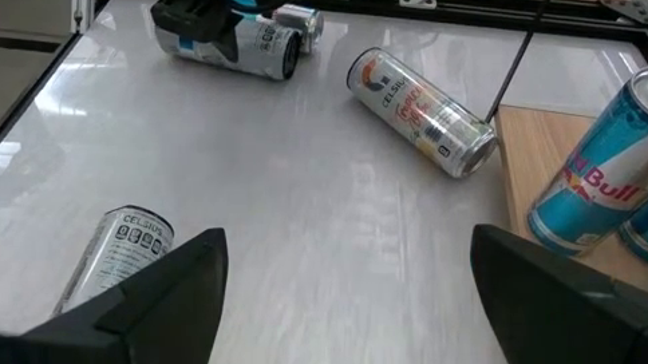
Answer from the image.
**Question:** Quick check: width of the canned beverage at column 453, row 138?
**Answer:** 5.2 centimeters

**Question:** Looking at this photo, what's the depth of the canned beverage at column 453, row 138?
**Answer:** 38.6 centimeters

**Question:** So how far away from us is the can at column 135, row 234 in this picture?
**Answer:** 30.2 centimeters

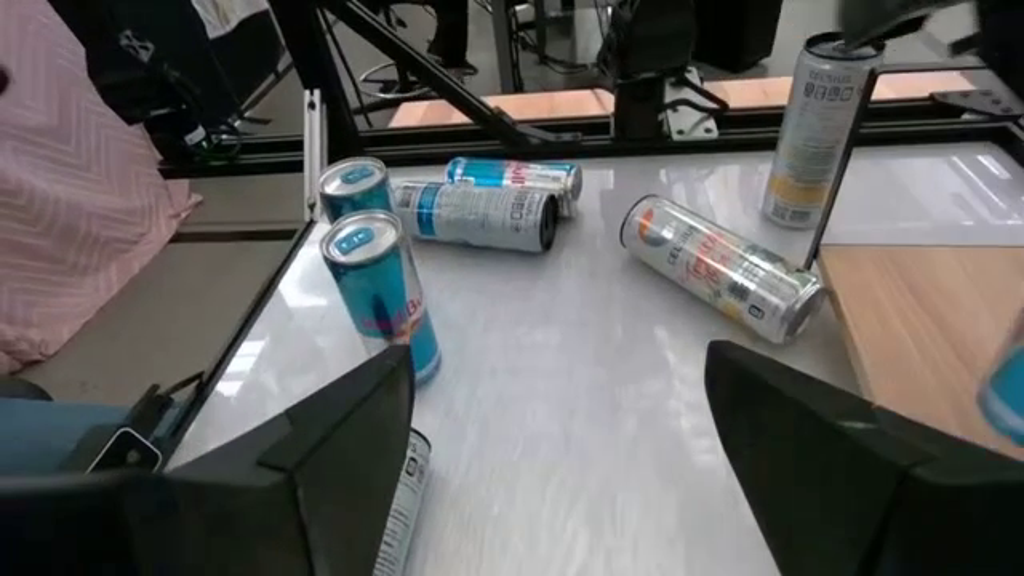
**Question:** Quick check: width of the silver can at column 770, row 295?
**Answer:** 5.5 centimeters

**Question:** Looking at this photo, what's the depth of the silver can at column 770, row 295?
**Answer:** 35.9 centimeters

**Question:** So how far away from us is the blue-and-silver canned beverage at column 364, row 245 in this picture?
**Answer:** 31.8 centimeters

